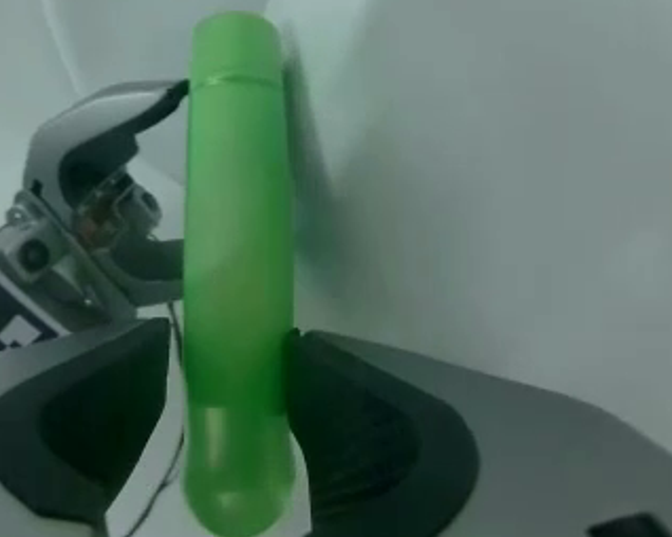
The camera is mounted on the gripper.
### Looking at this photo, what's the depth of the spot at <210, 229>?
Approximately 0.099 m.

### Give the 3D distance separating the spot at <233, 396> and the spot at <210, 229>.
Approximately 0.054 m.

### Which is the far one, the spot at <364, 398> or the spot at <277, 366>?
The spot at <277, 366>.

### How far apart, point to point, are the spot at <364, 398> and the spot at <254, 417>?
Approximately 0.040 m.

